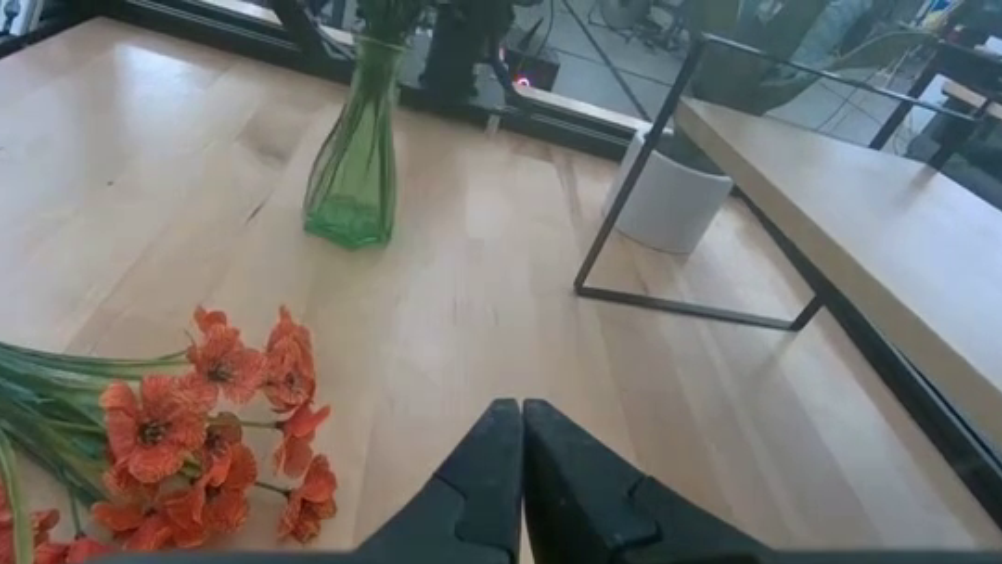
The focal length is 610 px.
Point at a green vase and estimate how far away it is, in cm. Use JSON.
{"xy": [351, 179], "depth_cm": 38.6}
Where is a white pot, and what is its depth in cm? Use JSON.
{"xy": [678, 195], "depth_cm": 49.7}
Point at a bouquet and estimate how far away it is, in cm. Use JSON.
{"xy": [121, 425], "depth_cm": 19.5}
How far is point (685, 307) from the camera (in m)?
0.46
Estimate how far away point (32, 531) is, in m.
0.19
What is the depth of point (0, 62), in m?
0.46
